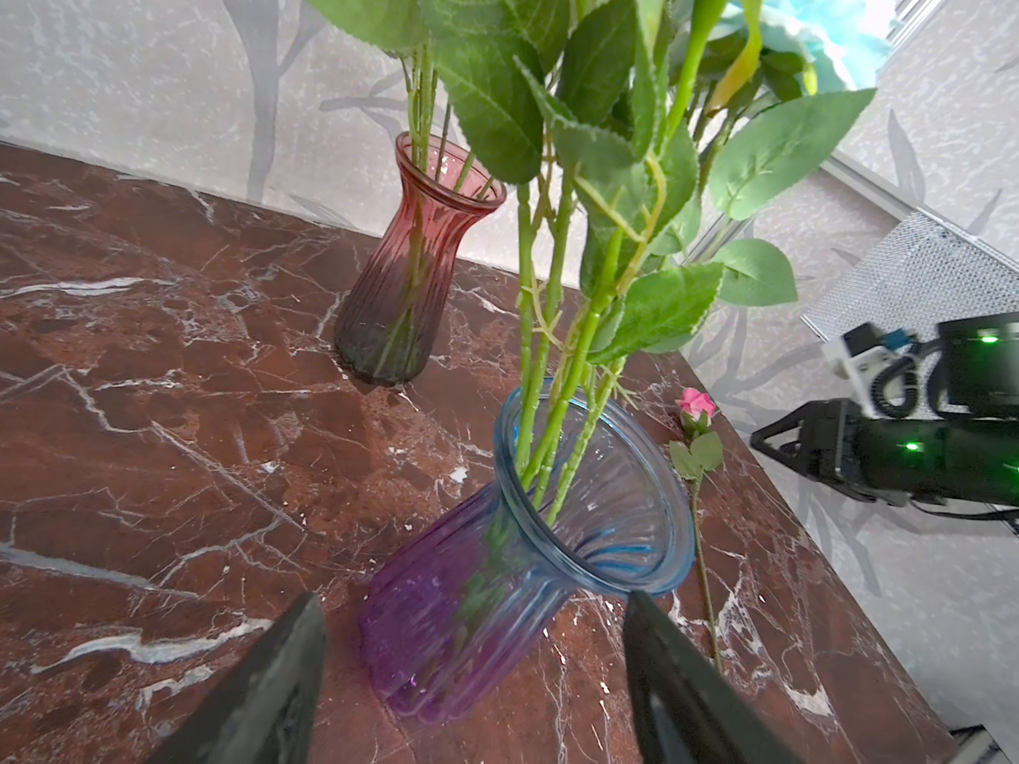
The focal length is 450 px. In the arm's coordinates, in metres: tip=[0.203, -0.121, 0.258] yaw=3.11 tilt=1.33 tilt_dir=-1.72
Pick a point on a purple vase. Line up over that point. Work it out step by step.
Purple vase: pixel (468, 592)
Going straight down, the gripper lands: below the image
Offset right in the image ≈ 0.062 m
Offset up in the image ≈ 0.064 m
Image right, in the arm's axes = (cos(yaw), sin(yaw)) = (cos(3.11), sin(3.11)) = (-1.000, 0.032)
Image up, in the arm's axes = (-sin(yaw), cos(yaw)) = (-0.032, -1.000)
Move = offset right × image right + offset up × image up = 0.062 × (-1.000, 0.032) + 0.064 × (-0.032, -1.000) = (-0.064, -0.062) m
Goal = tip + move = (0.203, -0.121) + (-0.064, -0.062) = (0.139, -0.183) m
Distance to move = √((-0.064)² + (-0.062)²) = 0.089 m
Lined up before the move (within 0.02 m)? 0.089 ≥ 0.02, so no
